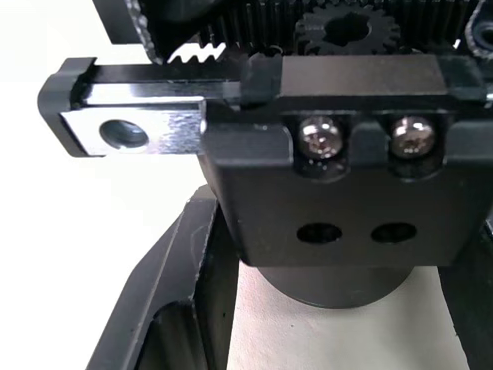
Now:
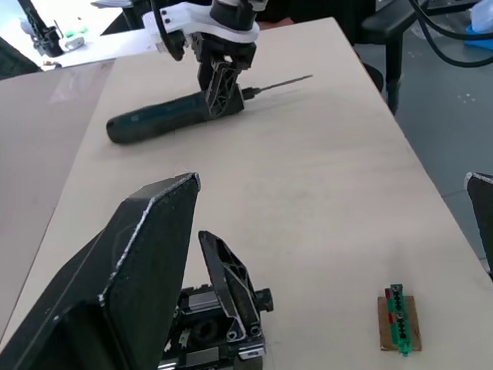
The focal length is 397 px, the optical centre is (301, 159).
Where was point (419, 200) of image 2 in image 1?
out of view
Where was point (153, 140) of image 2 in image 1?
out of view
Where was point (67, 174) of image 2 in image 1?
out of view
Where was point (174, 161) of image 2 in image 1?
out of view
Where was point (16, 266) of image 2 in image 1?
out of view
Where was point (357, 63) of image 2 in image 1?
out of view
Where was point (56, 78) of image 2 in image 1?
out of view
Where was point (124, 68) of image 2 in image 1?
out of view
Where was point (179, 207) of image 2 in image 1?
on the gripper
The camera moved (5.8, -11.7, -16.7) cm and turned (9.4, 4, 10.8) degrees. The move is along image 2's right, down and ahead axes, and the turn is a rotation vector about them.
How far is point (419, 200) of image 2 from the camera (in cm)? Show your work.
Same point in image 1: out of view, so can't triangulate
Estimated depth ≈ 36.5 cm
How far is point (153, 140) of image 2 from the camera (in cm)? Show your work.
Same point in image 1: out of view, so can't triangulate
Estimated depth ≈ 49.6 cm
